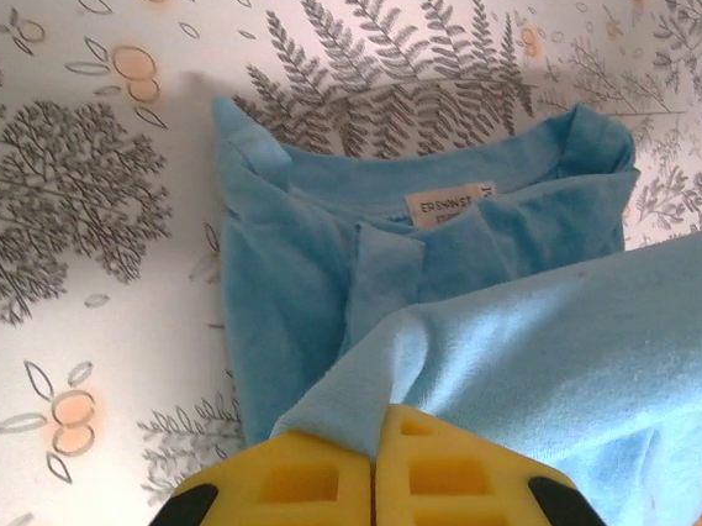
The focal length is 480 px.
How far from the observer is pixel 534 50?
0.760 feet

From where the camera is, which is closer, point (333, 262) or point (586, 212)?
point (333, 262)

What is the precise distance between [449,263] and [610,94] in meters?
0.169

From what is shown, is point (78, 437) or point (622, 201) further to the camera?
point (622, 201)

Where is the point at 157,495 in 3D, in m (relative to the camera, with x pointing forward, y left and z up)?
(0.140, 0.055, -0.067)

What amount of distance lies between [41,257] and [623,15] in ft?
1.048

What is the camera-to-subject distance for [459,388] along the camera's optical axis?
0.112 meters

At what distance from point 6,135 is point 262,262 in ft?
0.239

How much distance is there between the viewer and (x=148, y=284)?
0.139 meters

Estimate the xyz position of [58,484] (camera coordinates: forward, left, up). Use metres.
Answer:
(0.127, 0.076, -0.058)

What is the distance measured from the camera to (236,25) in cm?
15.3

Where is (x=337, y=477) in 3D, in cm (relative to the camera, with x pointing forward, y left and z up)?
(6.9, 0.2, -3.0)

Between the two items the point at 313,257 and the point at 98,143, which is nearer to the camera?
the point at 98,143

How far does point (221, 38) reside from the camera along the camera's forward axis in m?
0.150

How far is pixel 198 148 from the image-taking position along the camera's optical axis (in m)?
0.146

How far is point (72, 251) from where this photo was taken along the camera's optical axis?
129mm

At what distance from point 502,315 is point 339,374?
0.160ft

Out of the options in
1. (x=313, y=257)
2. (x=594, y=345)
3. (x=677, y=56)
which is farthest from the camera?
(x=677, y=56)

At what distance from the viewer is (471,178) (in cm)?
20.1

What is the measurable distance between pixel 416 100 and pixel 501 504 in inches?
6.44

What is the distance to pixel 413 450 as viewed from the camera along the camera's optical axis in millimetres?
72

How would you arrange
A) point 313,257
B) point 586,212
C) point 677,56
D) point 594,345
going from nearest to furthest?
1. point 594,345
2. point 313,257
3. point 586,212
4. point 677,56

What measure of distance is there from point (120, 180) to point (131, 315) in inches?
1.49
